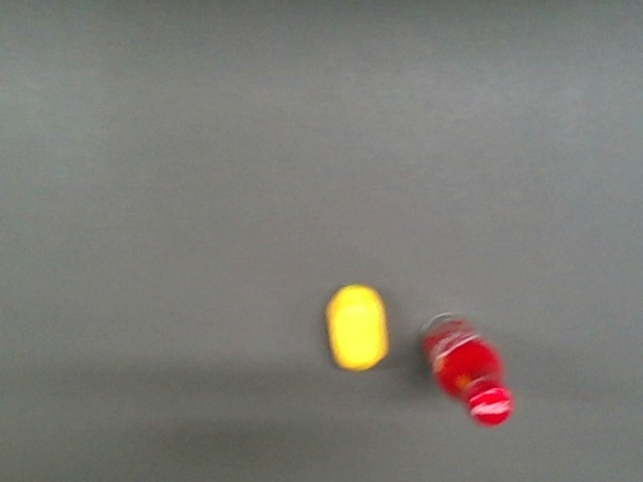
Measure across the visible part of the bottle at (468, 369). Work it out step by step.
True size ≈ 5.0 cm
Endpoints: (446, 392), (492, 346)
Apparent size = √((492 - 446)² + (392 - 346)²) = 65 px
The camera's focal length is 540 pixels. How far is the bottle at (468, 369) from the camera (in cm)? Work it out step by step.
Distance from the camera = focal length · true size / apparent size = 540 · 5.0 / 65 = 41.5 cm
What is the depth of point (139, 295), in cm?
52.8
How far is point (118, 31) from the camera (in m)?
0.481
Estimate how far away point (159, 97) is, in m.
0.492
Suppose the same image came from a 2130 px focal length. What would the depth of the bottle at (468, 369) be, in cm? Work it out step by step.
Distance from the camera = focal length · true size / apparent size = 2130 · 5.0 / 65 = 163.8 cm
